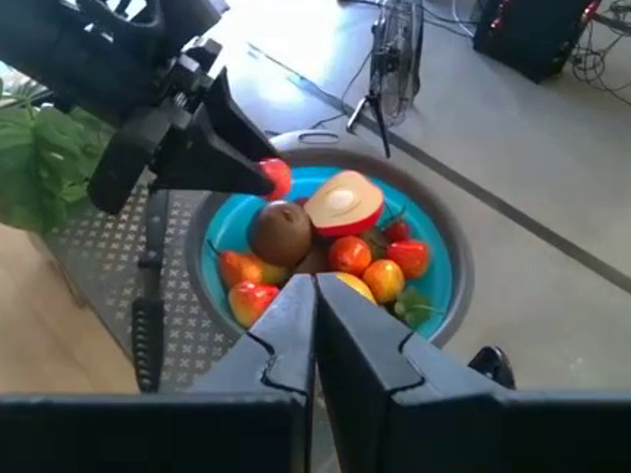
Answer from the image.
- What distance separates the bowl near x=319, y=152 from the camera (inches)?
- 15.7 in
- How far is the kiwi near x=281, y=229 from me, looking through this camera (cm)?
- 34.6 cm
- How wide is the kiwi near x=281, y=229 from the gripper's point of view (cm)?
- 4.7 cm
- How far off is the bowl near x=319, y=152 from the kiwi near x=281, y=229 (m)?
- 0.087 m
